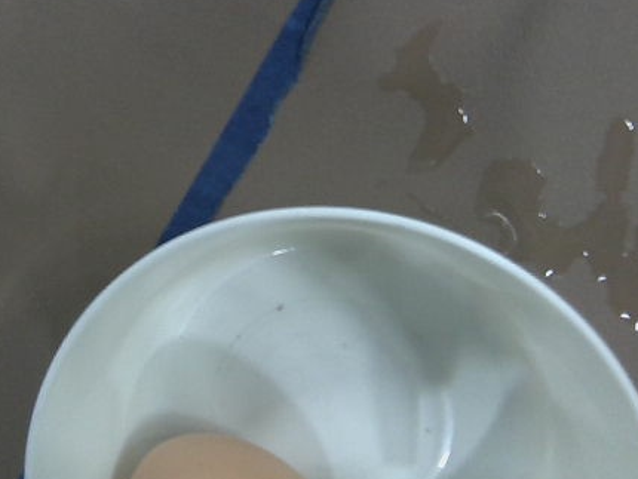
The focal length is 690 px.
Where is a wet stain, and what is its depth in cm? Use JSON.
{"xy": [413, 76], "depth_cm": 16.4}
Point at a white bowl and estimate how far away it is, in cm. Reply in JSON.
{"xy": [370, 346], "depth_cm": 17.1}
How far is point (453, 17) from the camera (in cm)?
16.1
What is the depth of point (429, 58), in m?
0.163
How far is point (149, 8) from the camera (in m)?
0.173
